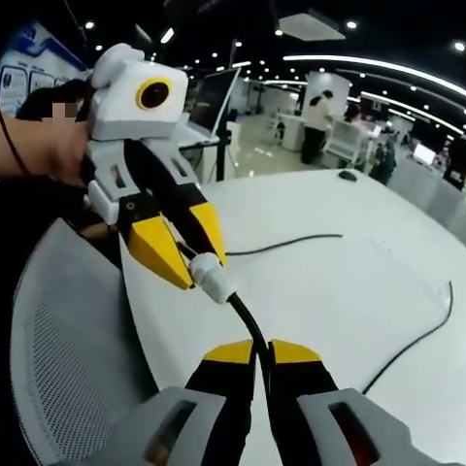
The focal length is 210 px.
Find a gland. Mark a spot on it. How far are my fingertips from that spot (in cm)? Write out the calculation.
Where the fingertips would meet: pixel (260, 334), depth ≈ 12.5 cm
Gland: pixel (208, 275), depth ≈ 11.6 cm
Ahead = object depth - fingertip depth = 11.6 - 12.5 = -0.9 cm
Right of the fingertips ≈ -3.1 cm
Down from the fingertips ≈ -4.2 cm
Total distance = √(ahead² + right² + down²) = √((-0.9)² + (-3.1)² + (-4.2)²) = 5.3 cm
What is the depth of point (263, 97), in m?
4.812
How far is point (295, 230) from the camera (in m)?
0.498
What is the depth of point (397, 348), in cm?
26.2
